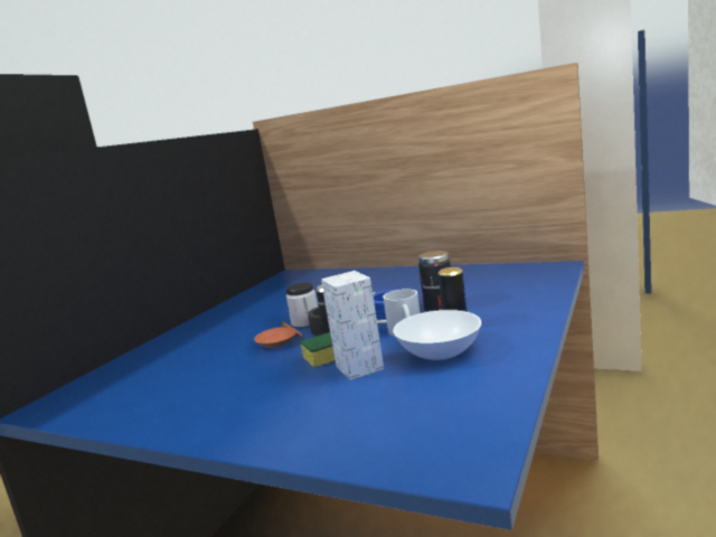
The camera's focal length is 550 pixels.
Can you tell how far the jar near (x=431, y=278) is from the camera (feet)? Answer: 4.3 ft
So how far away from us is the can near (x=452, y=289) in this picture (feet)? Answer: 3.9 ft
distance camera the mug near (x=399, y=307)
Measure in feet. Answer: 4.0 ft
